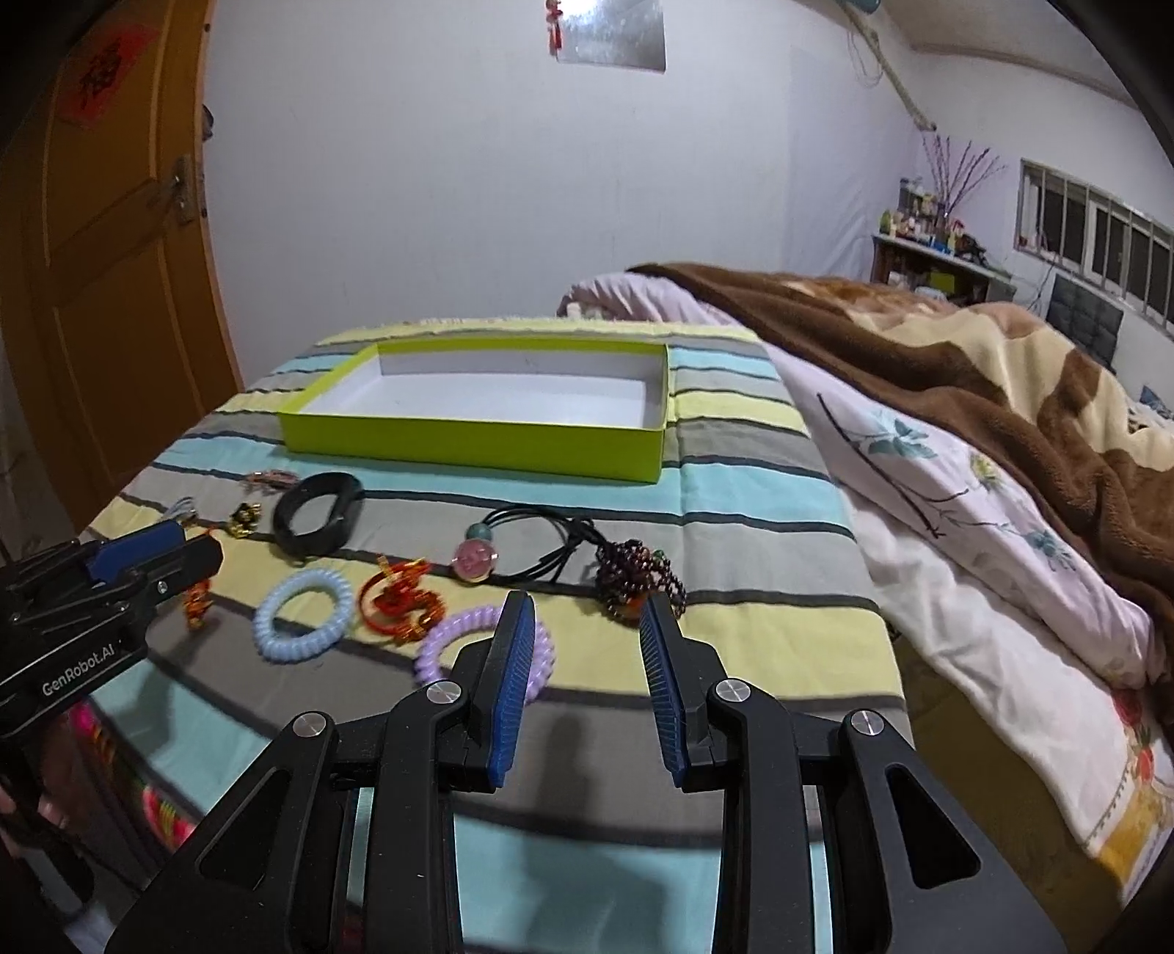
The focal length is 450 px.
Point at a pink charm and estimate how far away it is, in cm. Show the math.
Location: (475, 558)
Endpoints: (463, 580), (484, 540)
Size in pixels = √((484 - 463)² + (580 - 540)²) = 45 px
True size ≈ 2.1 cm
Depth = focal length · true size / size in pixels = 450 · 2.1 / 45 = 21.0 cm
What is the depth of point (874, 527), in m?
0.379
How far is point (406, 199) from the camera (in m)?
1.052
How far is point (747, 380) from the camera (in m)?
0.366
